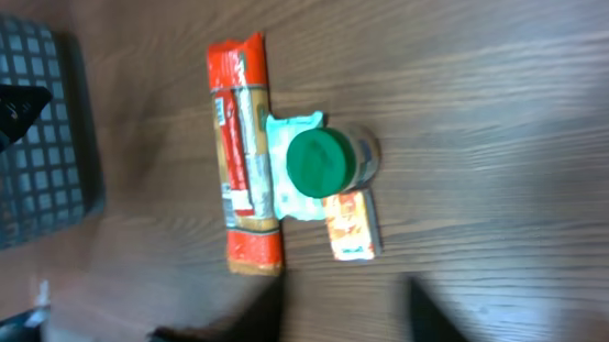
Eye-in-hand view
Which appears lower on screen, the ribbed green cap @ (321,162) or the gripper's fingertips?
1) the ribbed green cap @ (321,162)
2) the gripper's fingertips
2
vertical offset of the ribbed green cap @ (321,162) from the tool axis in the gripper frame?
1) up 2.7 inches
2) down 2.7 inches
2
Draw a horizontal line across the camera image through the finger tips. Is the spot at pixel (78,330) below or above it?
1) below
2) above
1
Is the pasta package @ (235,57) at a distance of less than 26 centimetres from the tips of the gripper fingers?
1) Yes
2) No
2
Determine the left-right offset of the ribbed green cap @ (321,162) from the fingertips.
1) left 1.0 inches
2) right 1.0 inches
1
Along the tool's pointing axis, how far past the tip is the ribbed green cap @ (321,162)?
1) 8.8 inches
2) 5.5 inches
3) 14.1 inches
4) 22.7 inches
1
